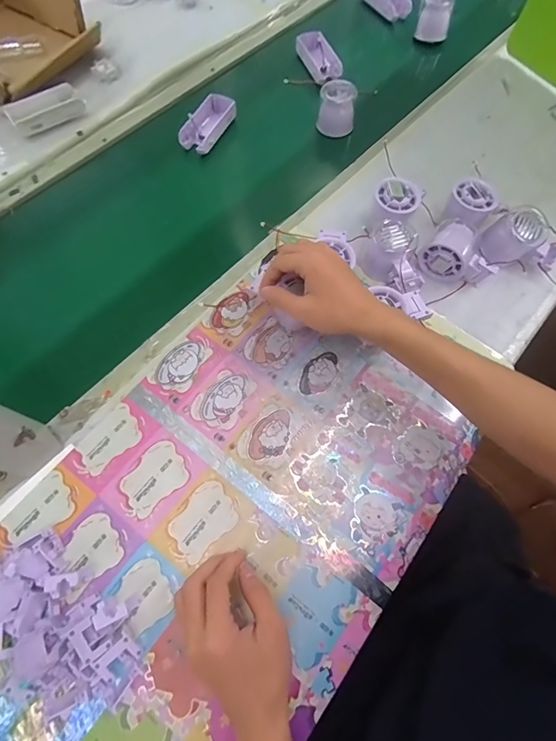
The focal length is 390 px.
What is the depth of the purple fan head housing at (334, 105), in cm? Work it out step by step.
Edges: (340, 79), (333, 138)
Real size ≈ 9.3 cm
Size in the image = sqrt((340 - 333)^2 + (138 - 79)^2) = 59 px
Distance from the camera = focal length * real size / size in the image = 390 * 9.3 / 59 = 61.5 cm
